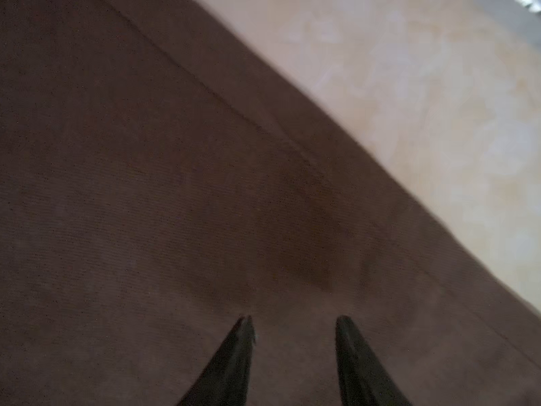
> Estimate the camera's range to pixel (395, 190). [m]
0.112 m
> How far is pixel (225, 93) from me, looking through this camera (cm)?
11.1 cm
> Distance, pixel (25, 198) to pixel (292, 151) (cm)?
12.1 cm
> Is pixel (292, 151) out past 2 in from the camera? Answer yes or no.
yes
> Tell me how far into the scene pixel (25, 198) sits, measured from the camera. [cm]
11.3 cm
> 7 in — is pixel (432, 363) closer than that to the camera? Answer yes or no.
yes
